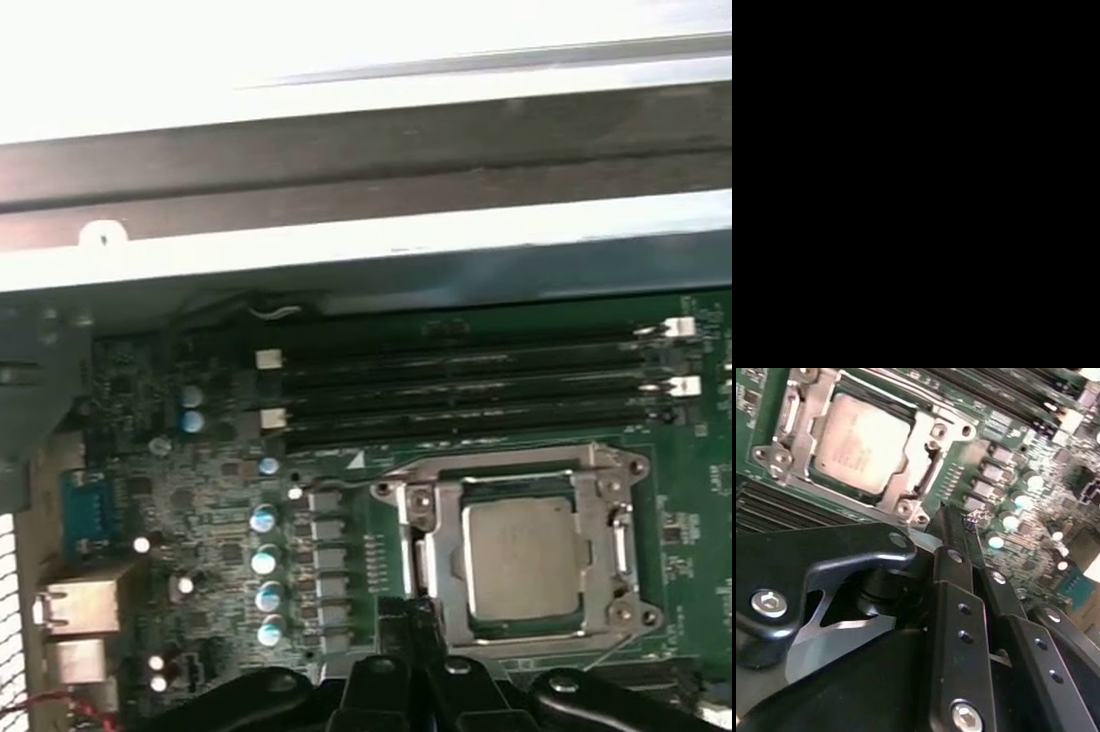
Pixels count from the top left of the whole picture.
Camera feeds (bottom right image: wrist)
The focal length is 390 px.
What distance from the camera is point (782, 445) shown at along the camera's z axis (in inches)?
7.83

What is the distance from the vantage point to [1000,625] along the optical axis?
0.101 meters

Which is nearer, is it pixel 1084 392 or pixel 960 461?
pixel 1084 392

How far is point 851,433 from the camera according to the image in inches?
7.60

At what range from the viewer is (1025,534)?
0.756 ft

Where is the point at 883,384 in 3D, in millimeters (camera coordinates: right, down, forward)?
(-17, -80, 187)

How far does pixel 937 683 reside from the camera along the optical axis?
0.068 metres

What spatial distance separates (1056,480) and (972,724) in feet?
0.587

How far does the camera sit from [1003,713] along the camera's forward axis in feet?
0.250

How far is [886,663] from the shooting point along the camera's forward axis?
76 mm

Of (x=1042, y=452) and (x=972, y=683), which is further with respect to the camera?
(x=1042, y=452)

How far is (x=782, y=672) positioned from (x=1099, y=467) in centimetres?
19.7

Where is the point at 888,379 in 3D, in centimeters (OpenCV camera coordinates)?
(-1.4, -8.2, 18.6)

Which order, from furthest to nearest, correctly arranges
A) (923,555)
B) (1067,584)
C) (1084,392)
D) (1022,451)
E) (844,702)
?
1. (1067,584)
2. (1022,451)
3. (1084,392)
4. (923,555)
5. (844,702)

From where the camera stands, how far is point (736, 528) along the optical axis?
0.224m

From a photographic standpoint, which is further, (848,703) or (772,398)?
(772,398)

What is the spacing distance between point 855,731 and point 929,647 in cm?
2.3

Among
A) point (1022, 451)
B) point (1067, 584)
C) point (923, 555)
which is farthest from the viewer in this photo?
point (1067, 584)

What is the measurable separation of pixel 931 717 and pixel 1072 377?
0.179 meters

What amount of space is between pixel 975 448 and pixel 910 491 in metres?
0.042

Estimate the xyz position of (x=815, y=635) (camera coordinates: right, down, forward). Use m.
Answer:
(-0.026, 0.022, 0.097)

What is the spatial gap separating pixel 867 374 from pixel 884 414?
0.020 meters

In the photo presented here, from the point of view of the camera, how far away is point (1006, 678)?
8.6 centimetres
